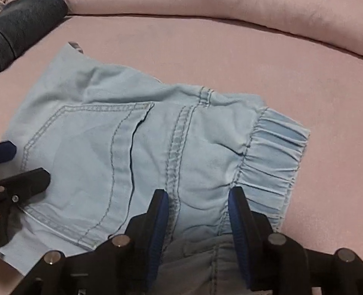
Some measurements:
farther target (point (60,124), point (344,206))	Point (60,124).
camera distance difference point (320,92) vs point (134,197)	5.8 cm.
measured depth of point (353,202)	12.5 cm.
direct distance point (134,197)–point (60,124)	9.4 cm.
